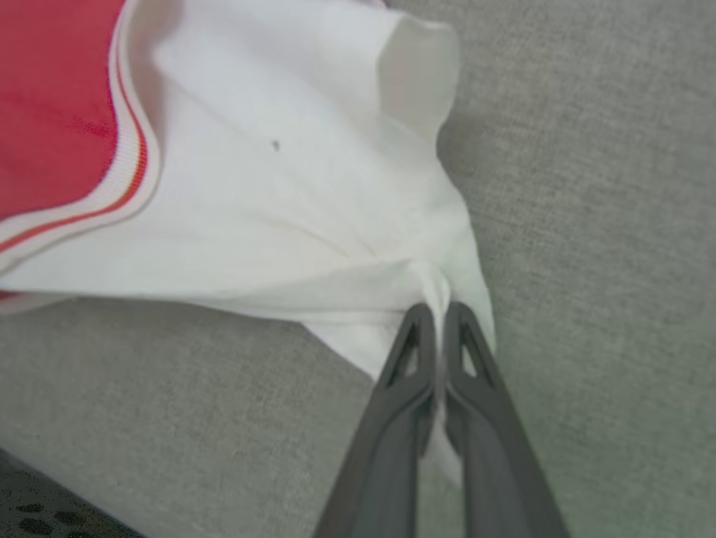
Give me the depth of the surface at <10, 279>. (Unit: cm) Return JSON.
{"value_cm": 17.1}
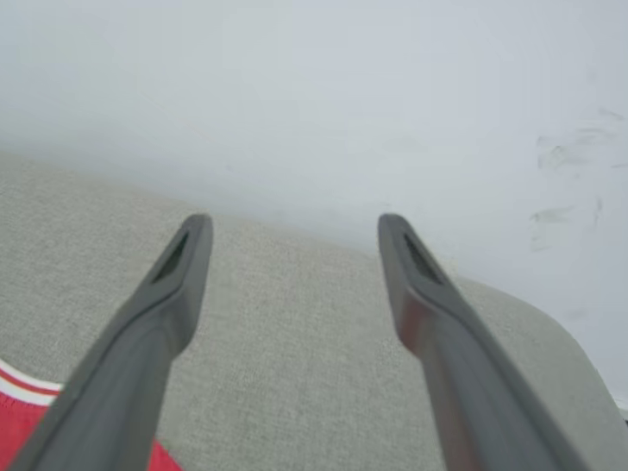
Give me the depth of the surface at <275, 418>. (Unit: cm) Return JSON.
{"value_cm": 26.1}
